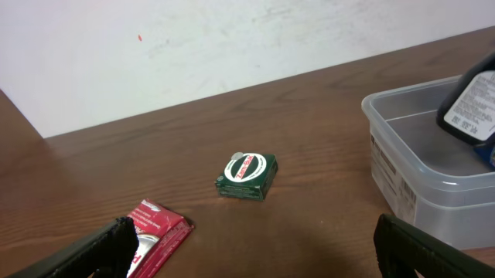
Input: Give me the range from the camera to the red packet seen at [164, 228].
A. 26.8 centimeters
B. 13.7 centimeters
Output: A
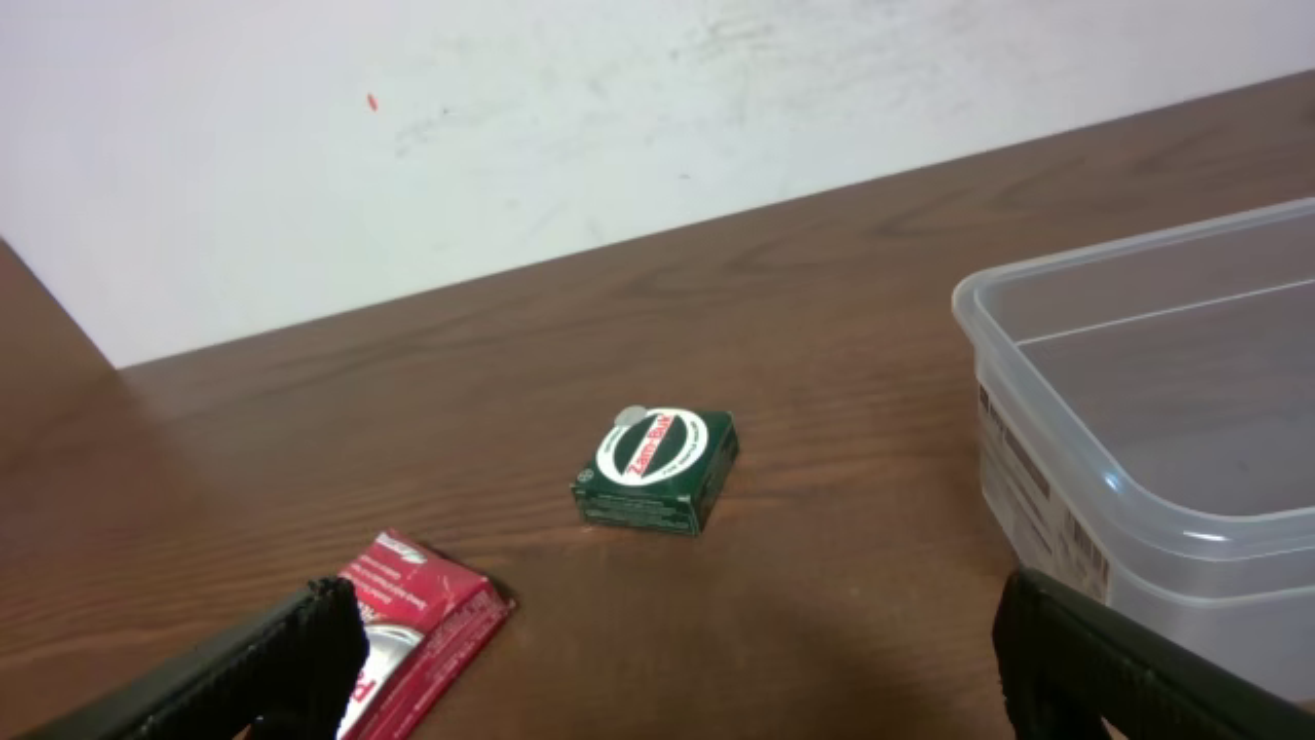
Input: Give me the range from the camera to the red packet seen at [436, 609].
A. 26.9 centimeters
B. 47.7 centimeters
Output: A
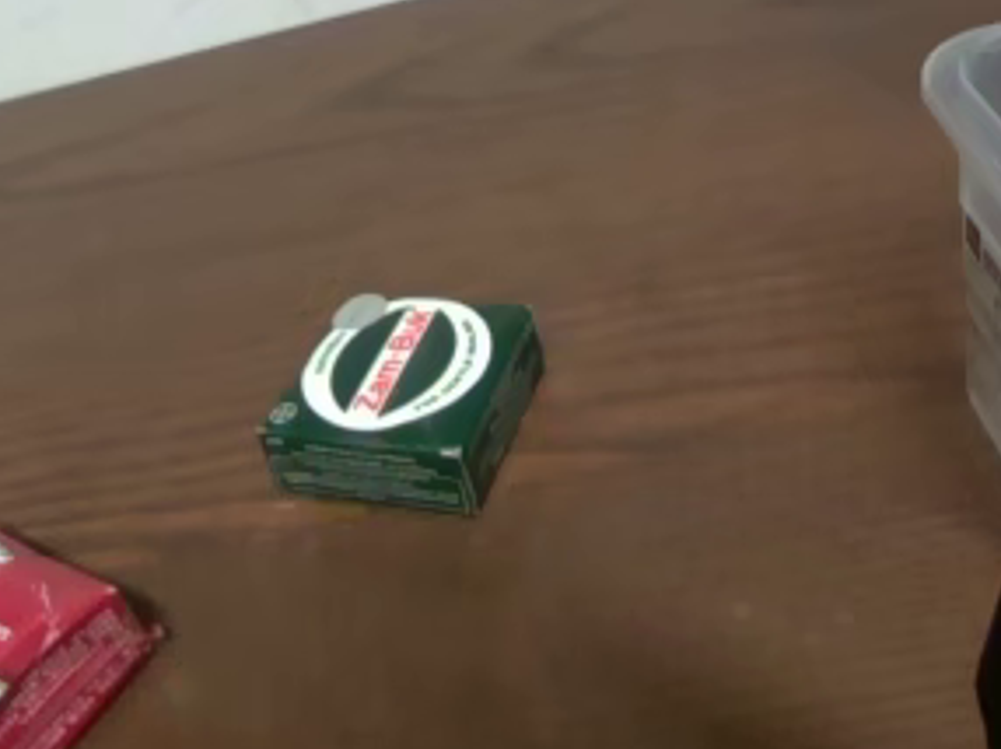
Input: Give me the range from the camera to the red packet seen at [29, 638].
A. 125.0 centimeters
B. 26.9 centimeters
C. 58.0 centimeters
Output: B
